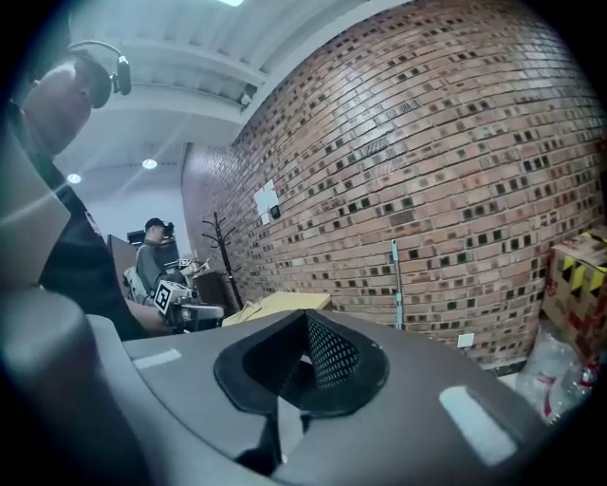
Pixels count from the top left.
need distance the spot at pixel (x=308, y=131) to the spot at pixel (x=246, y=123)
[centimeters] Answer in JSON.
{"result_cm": 94.3}

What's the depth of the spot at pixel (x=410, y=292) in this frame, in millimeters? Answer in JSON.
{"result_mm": 610}

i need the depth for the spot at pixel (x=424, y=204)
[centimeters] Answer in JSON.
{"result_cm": 51.7}

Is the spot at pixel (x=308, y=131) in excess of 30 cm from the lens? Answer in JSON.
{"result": true}

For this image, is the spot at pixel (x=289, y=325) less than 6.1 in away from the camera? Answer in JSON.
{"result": true}

